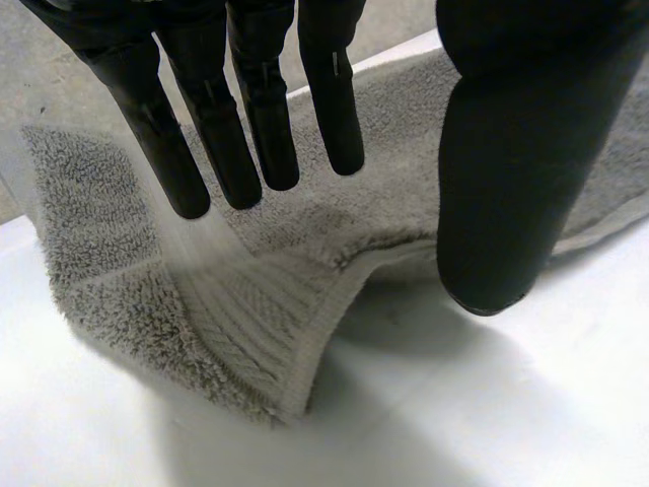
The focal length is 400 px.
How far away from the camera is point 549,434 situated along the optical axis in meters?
0.182

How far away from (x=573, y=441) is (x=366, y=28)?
0.696 m

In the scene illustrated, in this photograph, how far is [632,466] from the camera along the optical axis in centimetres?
16.6

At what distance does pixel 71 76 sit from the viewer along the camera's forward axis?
0.482m

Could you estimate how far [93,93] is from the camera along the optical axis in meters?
0.499

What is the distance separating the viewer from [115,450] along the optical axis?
202mm

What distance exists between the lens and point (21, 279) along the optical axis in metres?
0.333

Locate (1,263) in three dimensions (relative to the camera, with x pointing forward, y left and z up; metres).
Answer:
(0.367, 0.301, -0.015)

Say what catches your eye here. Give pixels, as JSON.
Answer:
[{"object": "towel", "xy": [113, 224]}]

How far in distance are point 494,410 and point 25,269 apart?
38.3 cm

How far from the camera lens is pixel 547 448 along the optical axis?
6.94 inches

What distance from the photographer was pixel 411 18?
2.412 feet

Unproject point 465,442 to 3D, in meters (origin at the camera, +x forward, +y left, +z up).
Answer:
(0.185, -0.066, -0.092)
